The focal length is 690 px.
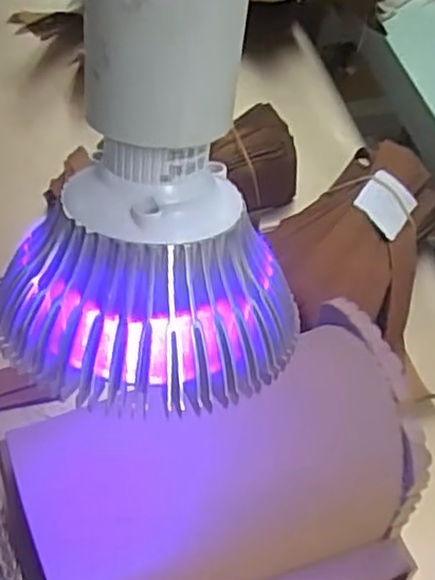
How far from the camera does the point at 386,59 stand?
2.097ft

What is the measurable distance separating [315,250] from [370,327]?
0.099 metres

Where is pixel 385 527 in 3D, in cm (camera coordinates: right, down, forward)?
(9.3, 13.4, 39.4)

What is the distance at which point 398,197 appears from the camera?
49.0 centimetres

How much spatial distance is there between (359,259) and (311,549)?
0.188m

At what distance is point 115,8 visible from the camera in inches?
5.94

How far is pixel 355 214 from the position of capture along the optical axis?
18.70 inches

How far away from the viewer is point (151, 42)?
6.03 inches

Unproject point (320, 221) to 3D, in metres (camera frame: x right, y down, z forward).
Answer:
(0.065, -0.043, 0.466)

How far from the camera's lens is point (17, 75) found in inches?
24.52

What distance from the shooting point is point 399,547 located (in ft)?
1.322

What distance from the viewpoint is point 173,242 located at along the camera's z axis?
6.84 inches

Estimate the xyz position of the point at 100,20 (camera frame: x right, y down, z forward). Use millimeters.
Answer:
(-26, -58, 154)

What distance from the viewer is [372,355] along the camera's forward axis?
0.362 meters
